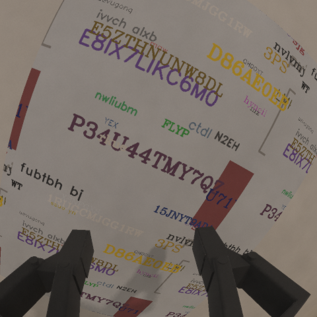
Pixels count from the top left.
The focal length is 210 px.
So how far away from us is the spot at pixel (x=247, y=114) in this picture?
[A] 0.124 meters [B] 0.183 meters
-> [A] 0.124 meters
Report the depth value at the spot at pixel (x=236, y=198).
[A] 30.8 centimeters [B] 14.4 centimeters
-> [B] 14.4 centimeters
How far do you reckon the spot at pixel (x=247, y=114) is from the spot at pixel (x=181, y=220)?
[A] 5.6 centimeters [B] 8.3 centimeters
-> [B] 8.3 centimeters
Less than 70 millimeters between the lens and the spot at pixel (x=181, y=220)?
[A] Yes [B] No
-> [B] No
